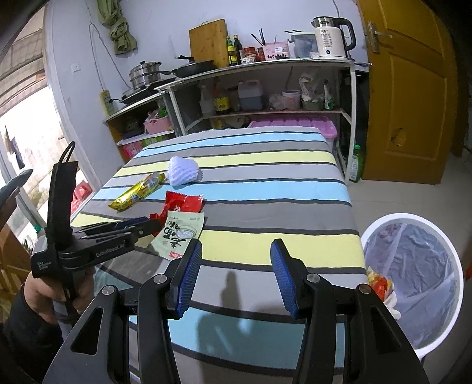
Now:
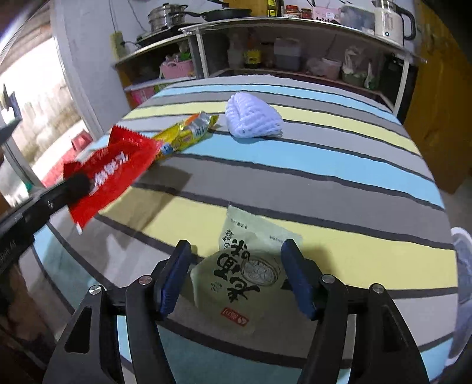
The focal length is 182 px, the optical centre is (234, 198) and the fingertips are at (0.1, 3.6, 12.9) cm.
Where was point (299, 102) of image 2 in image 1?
[227, 149]
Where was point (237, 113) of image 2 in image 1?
[170, 171]
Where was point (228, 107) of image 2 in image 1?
[168, 166]
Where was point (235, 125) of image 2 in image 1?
[169, 179]
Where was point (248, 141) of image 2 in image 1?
[179, 187]
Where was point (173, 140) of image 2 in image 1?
[137, 192]
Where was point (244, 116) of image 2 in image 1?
[172, 173]
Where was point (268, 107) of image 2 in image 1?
[190, 162]
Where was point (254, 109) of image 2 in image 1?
[177, 167]
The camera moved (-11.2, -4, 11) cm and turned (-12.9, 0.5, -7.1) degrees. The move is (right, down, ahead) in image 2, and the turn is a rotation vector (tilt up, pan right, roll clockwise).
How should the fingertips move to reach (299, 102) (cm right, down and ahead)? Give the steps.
Match in image 1: (227, 149)
Lens distortion: too large to triangulate
Estimated depth ≈ 26.2 cm
Right of the camera ≈ 10.9 cm
Down from the camera ≈ -16.1 cm
From the fingertips = (right, down, depth) − fingertips = (10.9, -16.1, 26.2) − (0.1, 3.6, 12.9) = (10.8, -19.7, 13.3) cm
Between the fingers? no
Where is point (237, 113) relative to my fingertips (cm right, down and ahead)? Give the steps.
Match in image 1: (170, 171)
Lens distortion: too large to triangulate
Estimated depth ≈ 19.3 cm
Right of the camera ≈ 0.3 cm
Down from the camera ≈ -9.8 cm
From the fingertips = (right, down, depth) − fingertips = (0.3, -9.8, 19.3) − (0.1, 3.6, 12.9) = (0.2, -13.4, 6.4) cm
Between the fingers? no
